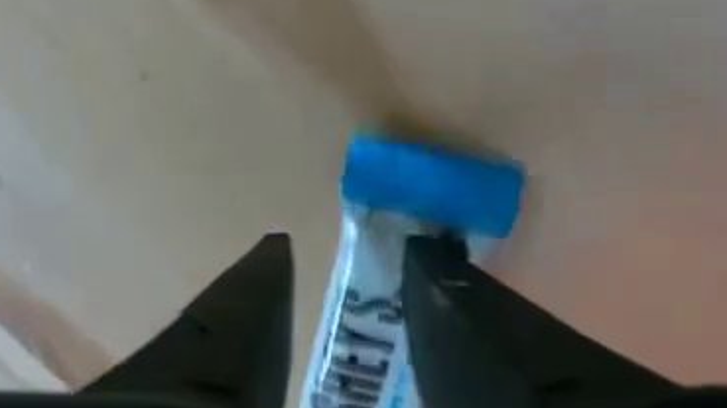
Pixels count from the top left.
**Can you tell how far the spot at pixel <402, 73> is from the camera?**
about 4.7 inches

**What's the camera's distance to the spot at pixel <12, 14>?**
about 4.6 inches

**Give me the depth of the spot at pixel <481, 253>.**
about 4.8 inches

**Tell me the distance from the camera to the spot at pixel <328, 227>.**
about 5.2 inches

